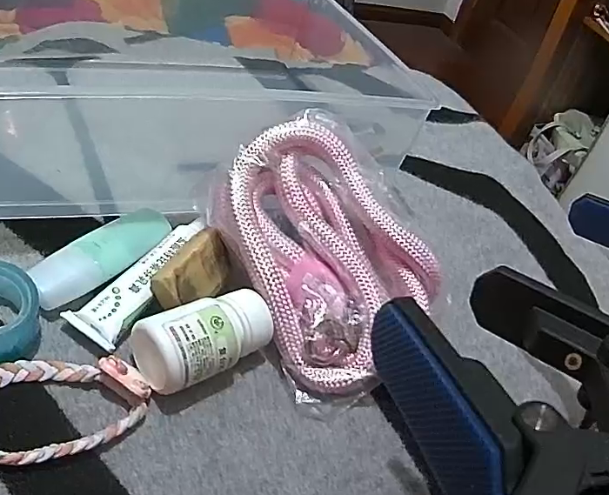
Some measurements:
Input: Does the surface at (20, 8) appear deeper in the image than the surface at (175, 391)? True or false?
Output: true
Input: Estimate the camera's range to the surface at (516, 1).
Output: 2.086 m
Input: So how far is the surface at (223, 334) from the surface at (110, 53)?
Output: 0.234 m
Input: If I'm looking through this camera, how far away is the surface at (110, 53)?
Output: 0.324 m
